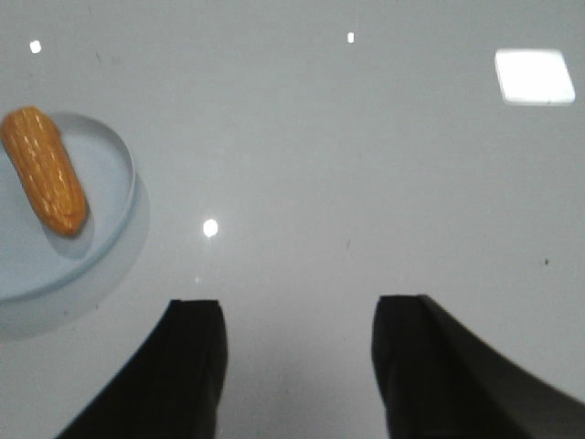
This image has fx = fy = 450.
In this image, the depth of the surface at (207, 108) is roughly 45.8 cm.
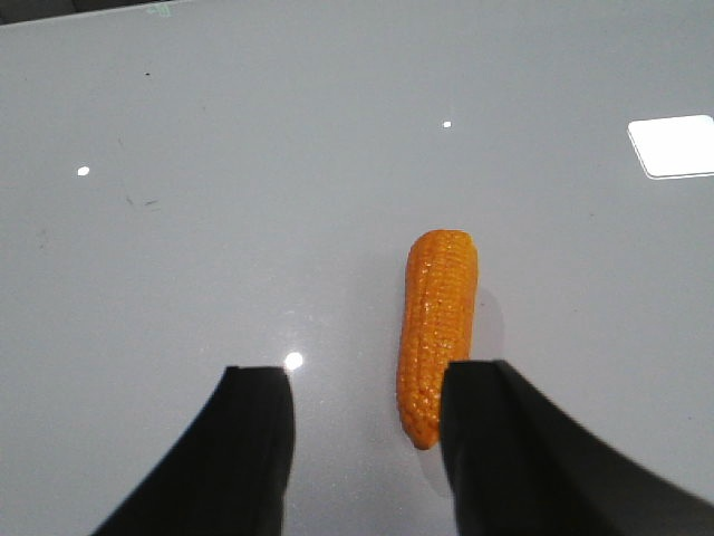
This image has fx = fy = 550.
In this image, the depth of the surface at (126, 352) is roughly 37.0 cm.
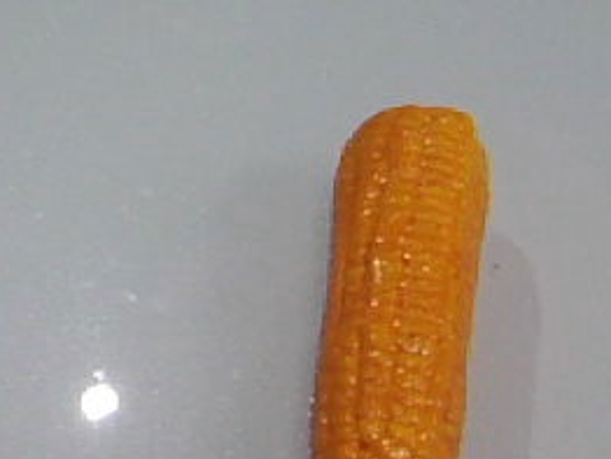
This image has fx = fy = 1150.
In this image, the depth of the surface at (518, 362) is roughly 33.1 cm.
